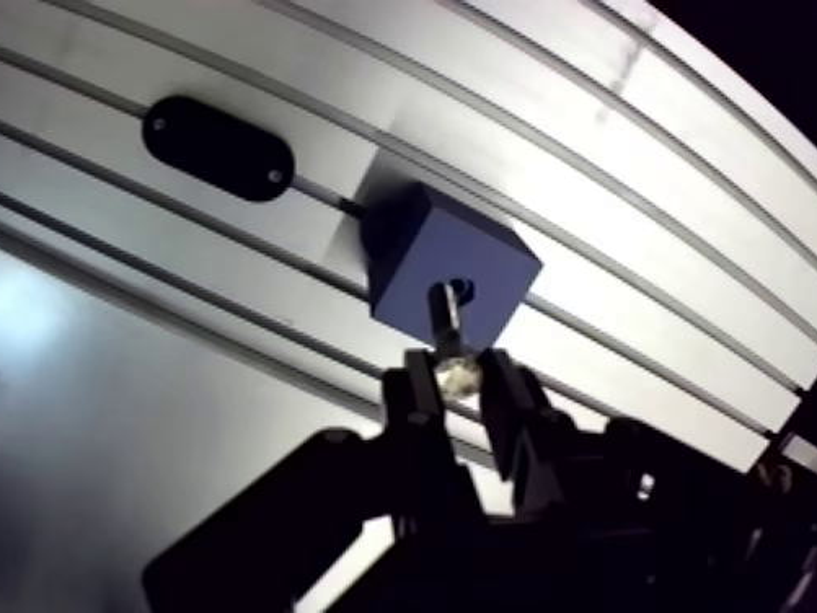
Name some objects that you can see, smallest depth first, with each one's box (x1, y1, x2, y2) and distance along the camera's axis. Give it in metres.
blue cube block: [360, 184, 541, 351], 0.340 m
black oval plate: [142, 96, 295, 202], 0.377 m

